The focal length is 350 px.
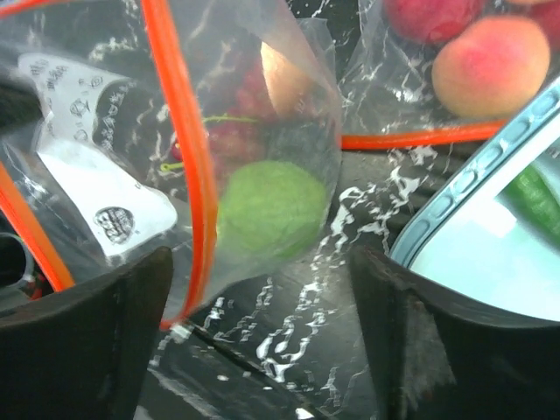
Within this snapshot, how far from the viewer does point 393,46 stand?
1.034ft

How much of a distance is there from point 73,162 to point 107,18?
0.893 ft

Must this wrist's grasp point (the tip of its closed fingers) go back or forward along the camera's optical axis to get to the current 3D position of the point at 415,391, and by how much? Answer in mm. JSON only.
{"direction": "back", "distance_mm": 69}

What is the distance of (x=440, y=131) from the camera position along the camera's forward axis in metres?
0.30

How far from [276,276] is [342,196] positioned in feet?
0.34

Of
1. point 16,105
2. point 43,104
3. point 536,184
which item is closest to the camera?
point 16,105

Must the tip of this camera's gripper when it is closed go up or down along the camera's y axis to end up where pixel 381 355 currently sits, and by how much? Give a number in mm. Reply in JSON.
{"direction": "down", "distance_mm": 26}

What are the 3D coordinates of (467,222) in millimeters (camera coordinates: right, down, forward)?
(83, 4, 151)

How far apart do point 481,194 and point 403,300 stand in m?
0.09

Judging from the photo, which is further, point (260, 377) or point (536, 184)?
point (260, 377)

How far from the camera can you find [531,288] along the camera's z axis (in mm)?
298

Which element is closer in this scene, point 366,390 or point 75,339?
point 75,339

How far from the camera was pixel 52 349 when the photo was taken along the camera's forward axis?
6.4cm

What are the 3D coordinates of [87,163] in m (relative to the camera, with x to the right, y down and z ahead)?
(-0.110, -0.029, 0.195)

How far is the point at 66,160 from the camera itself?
189mm

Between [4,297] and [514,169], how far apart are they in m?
0.51

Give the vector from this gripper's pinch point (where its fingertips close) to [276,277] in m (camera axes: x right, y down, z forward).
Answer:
(0.003, 0.049, 0.205)

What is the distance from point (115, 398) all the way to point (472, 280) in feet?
1.01

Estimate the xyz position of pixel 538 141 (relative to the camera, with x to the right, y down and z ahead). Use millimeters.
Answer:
(108, -30, 142)

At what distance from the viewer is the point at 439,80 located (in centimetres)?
27.1

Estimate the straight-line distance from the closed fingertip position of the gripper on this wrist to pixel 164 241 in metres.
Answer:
0.10

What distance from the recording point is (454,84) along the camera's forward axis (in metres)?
0.25

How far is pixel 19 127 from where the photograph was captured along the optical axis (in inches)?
6.59

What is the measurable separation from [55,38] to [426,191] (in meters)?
0.44

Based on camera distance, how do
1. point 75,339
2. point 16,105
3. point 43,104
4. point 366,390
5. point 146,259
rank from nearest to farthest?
point 75,339
point 146,259
point 16,105
point 43,104
point 366,390

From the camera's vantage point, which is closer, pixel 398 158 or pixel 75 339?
pixel 75 339

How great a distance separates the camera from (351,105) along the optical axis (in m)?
0.33
